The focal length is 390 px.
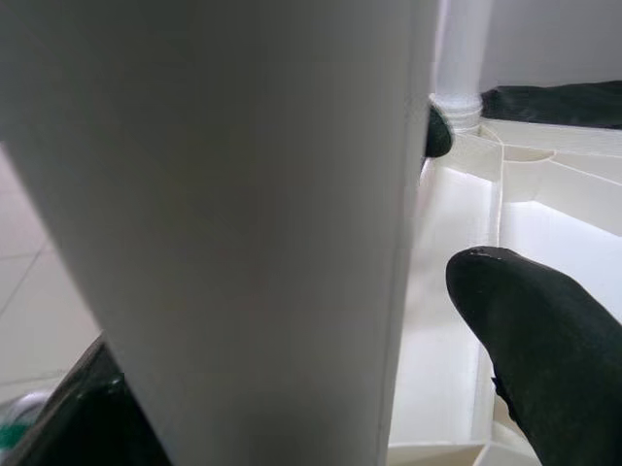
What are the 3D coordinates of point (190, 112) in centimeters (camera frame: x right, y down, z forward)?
(-1.6, -1.5, 5.2)

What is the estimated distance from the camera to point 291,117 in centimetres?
5.5

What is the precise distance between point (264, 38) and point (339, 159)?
19mm

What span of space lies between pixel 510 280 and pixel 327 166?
4.7 centimetres

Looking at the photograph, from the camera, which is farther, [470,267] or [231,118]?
[470,267]

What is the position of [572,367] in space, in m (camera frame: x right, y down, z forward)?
(0.041, 0.022, 0.061)

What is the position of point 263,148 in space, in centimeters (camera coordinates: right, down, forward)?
(-0.7, -1.1, 5.6)

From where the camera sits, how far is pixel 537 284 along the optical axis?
7.3 centimetres

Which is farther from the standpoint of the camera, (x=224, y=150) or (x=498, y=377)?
(x=498, y=377)

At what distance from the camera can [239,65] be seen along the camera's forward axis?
0.051 meters

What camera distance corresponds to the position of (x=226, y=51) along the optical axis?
5.1 cm

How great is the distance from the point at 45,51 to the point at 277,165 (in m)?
0.030

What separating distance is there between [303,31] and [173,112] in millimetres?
20

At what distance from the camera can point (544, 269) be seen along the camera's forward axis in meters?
0.078

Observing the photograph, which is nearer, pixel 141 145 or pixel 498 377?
pixel 141 145

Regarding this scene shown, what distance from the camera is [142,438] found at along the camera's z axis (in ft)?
0.214

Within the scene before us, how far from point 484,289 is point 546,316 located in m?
0.019

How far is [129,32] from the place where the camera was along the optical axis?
48 mm

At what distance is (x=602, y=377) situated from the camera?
0.189 feet

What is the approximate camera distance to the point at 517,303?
0.075m
